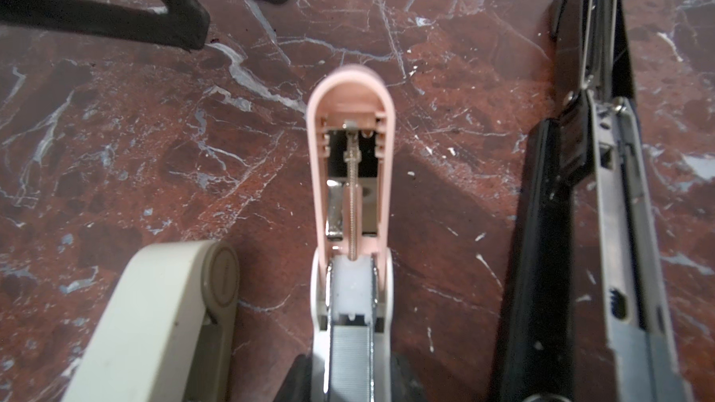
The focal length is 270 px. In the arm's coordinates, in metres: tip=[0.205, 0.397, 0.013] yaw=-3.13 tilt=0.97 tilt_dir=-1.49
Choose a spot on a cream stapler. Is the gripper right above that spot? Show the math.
Cream stapler: at (145, 395)
Spot straight below the gripper: (343, 367)
Error right in the image ≈ -0.046 m
Error up in the image ≈ -0.005 m
Image right, in the arm's axes = (cos(yaw), sin(yaw)) = (cos(-3.13), sin(-3.13)) = (-1.000, -0.012)
Image up, in the arm's axes = (-sin(yaw), cos(yaw)) = (0.012, -1.000)
Move = error right * image right + error up * image up = -0.046 * (-1.000, -0.012) + (-0.005) * (0.012, -1.000) = (0.046, 0.006) m
New position = tip + move = (0.205, 0.397) + (0.046, 0.006) = (0.251, 0.403) m
Length of the move = sqrt(0.046^2 + 0.006^2) = 0.046 m
Lined up (within 0.02 m)? 0.046 >= 0.02, so no
